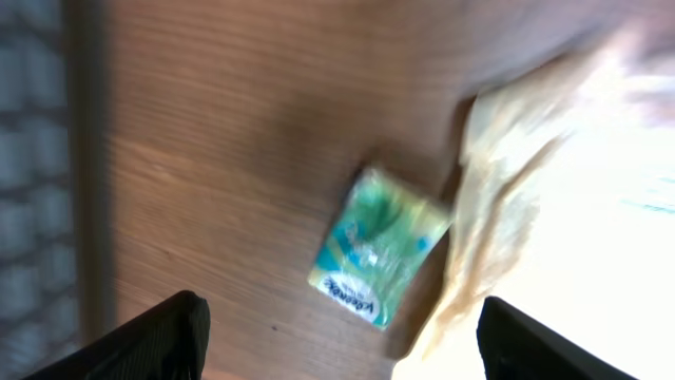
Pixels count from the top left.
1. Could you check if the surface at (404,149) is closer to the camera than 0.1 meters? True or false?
False
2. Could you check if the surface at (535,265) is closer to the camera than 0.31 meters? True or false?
True
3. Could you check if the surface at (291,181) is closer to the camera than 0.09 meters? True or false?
False
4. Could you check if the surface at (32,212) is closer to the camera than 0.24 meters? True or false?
True
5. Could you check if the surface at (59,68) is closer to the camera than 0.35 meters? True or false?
True
